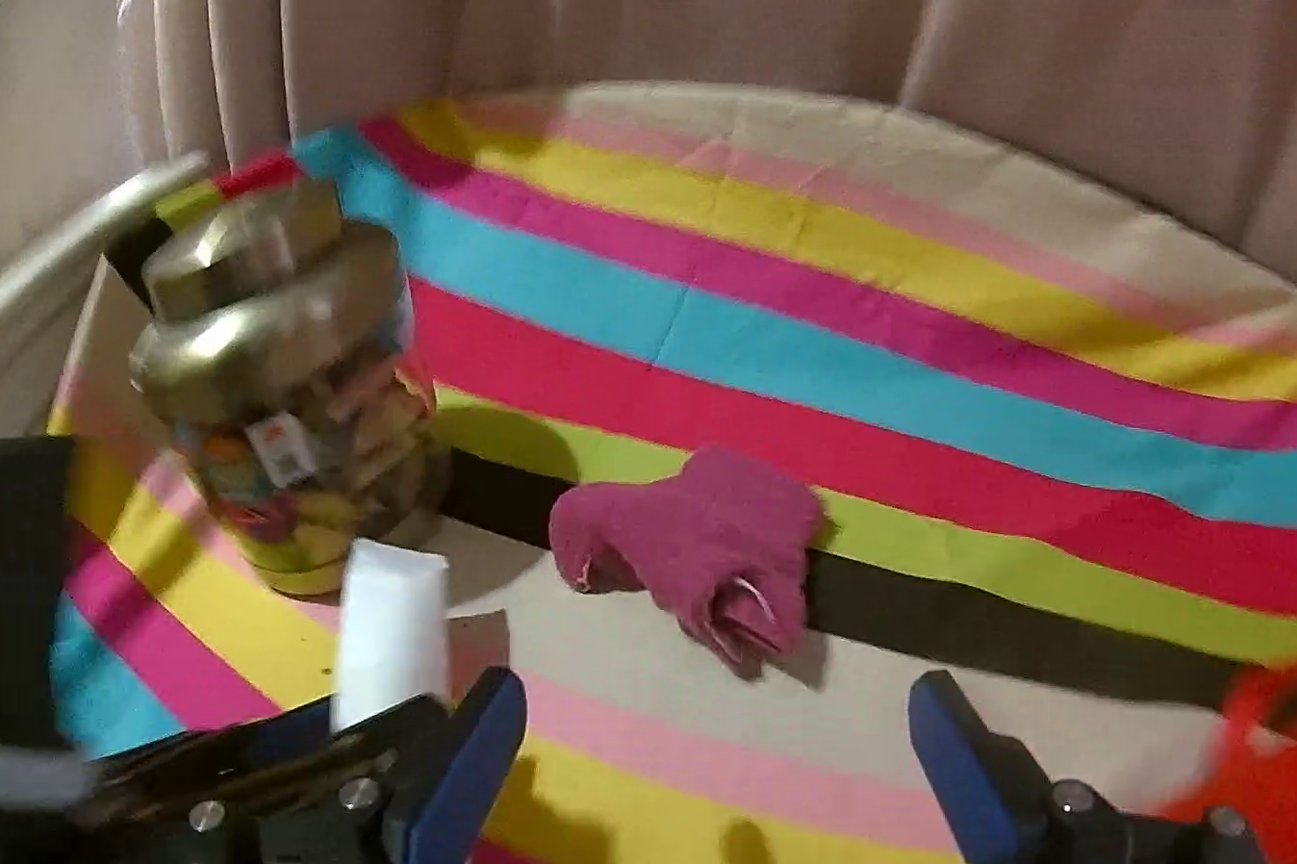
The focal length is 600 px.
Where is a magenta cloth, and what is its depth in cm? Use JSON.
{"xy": [718, 536], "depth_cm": 23.4}
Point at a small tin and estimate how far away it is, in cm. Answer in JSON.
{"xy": [279, 380], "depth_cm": 16.7}
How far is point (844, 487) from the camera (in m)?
0.314
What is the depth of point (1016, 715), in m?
0.222
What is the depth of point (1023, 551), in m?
0.287
